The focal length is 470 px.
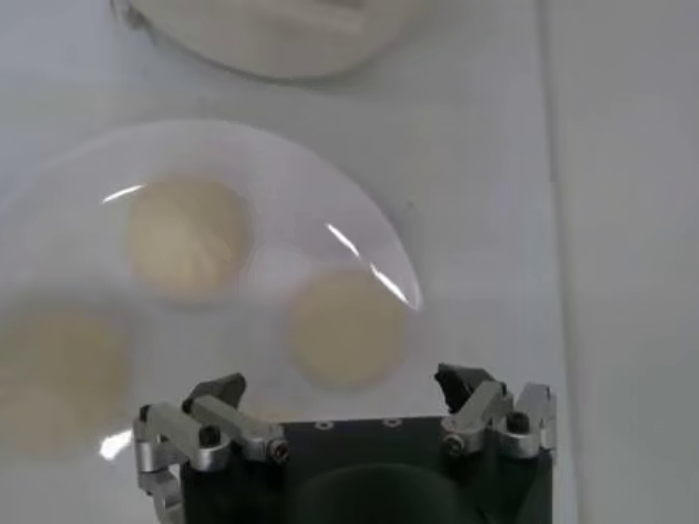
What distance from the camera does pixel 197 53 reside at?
13.77 inches

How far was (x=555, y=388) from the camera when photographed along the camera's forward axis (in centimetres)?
44.1

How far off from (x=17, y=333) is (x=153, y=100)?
0.618 feet

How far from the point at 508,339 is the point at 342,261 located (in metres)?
0.173

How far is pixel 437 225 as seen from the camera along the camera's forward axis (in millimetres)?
422

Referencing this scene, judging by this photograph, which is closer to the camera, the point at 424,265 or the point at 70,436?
the point at 70,436

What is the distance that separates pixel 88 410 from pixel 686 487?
1.407 ft

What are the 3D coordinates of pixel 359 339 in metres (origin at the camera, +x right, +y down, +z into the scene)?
(0.007, 0.061, 0.368)

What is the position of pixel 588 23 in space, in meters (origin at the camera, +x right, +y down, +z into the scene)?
(0.275, -0.275, 0.561)

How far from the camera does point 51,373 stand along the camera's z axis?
0.280 metres

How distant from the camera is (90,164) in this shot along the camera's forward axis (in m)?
0.303

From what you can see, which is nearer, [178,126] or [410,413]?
[178,126]

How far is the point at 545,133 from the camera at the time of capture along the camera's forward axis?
0.497m

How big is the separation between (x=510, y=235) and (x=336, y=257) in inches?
7.12

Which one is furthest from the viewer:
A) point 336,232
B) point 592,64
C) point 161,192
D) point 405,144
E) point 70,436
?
point 592,64

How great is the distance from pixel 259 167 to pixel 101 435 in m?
0.215

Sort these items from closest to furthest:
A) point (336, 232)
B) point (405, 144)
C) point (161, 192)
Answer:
point (161, 192), point (336, 232), point (405, 144)

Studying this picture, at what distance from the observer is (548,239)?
0.469m

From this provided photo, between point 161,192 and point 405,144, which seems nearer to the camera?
point 161,192

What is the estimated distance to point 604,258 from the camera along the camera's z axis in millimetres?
458

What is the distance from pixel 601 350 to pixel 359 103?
0.311m

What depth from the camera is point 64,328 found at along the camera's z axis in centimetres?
28.8

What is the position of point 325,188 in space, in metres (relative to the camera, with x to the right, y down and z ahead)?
(-0.020, -0.058, 0.375)
